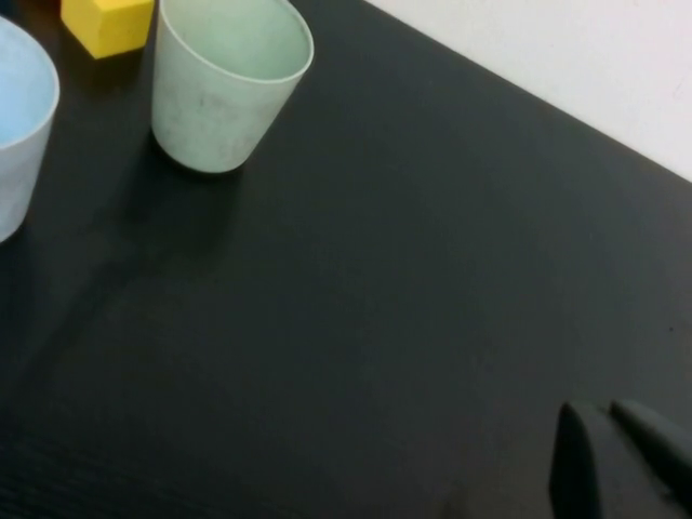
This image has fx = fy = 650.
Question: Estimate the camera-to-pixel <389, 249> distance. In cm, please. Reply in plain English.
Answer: Close to 41.8 cm.

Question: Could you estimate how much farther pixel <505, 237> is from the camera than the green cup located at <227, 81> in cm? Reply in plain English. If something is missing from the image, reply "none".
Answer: 15.8 cm farther.

